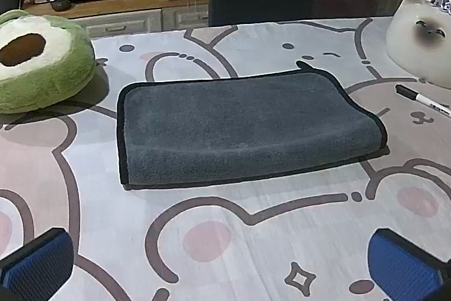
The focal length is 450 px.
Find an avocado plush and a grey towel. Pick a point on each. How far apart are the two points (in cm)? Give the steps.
Avocado plush: at (33, 62), depth ≈ 52.0 cm
Grey towel: at (186, 133), depth ≈ 51.7 cm
Gap across the image ≈ 21.2 cm
Depth gap = 52.0 - 51.7 = 0.3 cm
Straight-line distance = sqrt(gap across the image^2 + depth gap^2) = sqrt(21.2^2 + 0.3^2) = 21.2 cm
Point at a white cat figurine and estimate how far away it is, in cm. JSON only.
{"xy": [436, 46], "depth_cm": 62.0}
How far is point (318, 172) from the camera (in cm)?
48.9
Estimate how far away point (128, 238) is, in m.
0.409
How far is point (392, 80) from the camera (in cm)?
65.5
